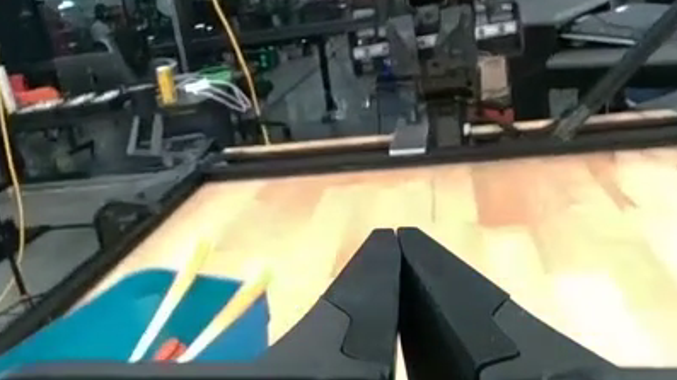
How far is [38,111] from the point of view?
6.991 ft

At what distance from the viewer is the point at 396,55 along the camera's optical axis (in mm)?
568

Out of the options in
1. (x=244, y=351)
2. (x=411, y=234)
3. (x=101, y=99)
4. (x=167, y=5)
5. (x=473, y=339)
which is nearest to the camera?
(x=473, y=339)

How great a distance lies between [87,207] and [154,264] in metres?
3.093

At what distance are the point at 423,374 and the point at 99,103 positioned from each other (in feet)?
7.356

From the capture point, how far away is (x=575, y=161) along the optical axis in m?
0.696

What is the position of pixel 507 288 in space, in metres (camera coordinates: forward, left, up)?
(0.451, -0.136, -0.079)

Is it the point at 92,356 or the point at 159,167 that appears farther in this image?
the point at 159,167

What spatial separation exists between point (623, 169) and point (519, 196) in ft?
0.472

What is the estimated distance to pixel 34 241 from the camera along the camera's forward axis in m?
2.976

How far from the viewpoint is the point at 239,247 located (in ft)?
1.951

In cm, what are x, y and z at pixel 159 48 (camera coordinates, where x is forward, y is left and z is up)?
(364.2, 119.9, 94.9)

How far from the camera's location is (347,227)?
60.2cm

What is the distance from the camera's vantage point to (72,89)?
2354mm

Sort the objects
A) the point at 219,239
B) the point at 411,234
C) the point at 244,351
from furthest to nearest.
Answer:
1. the point at 219,239
2. the point at 244,351
3. the point at 411,234

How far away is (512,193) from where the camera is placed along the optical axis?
63.1 centimetres

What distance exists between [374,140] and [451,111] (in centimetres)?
14.0

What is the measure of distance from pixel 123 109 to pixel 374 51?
1.743 meters

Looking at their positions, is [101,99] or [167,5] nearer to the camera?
[101,99]

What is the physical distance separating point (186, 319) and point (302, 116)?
331.2cm

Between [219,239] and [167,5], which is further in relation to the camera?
[167,5]

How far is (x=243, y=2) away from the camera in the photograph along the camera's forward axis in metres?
3.551

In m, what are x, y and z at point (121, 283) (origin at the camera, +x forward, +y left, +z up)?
(0.411, 0.159, -0.069)
